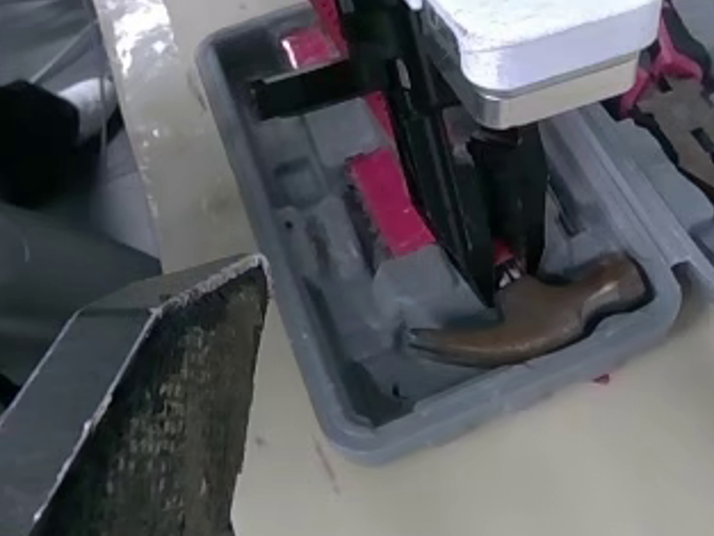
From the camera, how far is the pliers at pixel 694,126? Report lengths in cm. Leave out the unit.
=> 30.1
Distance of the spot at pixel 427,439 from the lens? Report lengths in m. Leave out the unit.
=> 0.265
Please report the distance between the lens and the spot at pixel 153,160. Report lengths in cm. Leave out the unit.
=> 36.6
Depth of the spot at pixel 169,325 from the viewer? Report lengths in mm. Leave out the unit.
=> 78
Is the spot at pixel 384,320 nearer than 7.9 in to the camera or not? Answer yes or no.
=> no
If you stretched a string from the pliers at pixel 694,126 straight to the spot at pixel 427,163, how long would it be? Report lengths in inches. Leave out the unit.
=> 4.3
